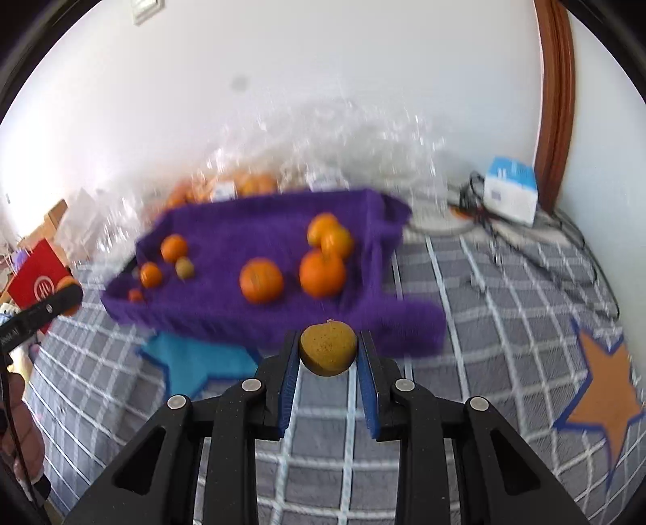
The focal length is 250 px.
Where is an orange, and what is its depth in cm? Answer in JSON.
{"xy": [261, 278], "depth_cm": 21.4}
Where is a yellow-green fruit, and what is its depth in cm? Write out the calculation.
Pixel: (328, 345)
Opposite edges: (328, 320), (328, 376)
Apparent size = 376 − 320 = 56 px
Real size ≈ 2.6 cm
Depth = focal length × real size ÷ apparent size = 250 × 2.6 ÷ 56 = 11.6 cm
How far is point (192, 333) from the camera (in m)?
0.200
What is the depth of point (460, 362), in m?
0.165
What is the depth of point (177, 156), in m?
0.442
